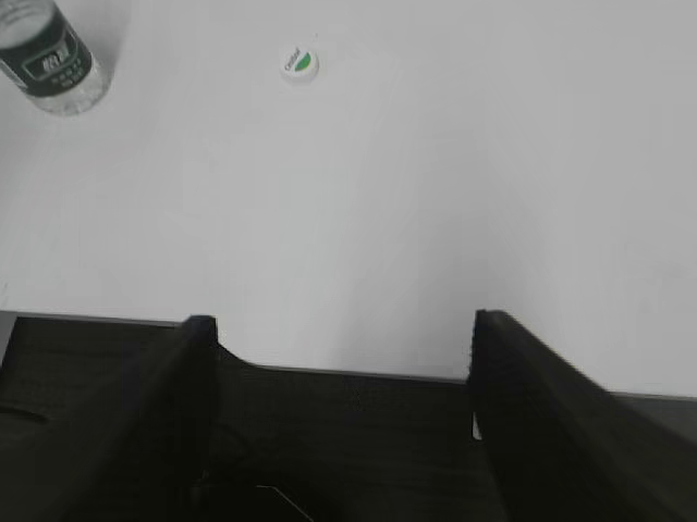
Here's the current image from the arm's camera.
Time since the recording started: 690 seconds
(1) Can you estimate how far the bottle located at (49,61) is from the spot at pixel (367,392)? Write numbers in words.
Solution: Thirty-two inches.
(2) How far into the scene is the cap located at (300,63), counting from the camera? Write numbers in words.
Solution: Seventeen inches.
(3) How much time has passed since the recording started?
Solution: 690 seconds have passed since the recording started.
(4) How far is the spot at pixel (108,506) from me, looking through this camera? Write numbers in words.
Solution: Three inches.
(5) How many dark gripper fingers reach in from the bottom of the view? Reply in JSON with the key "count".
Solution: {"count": 2}
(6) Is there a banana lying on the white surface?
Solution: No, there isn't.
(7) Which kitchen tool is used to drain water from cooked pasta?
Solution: A colander
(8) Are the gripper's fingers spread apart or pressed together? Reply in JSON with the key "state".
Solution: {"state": "spread apart"}
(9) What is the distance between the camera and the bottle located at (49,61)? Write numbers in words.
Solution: Fifteen inches.
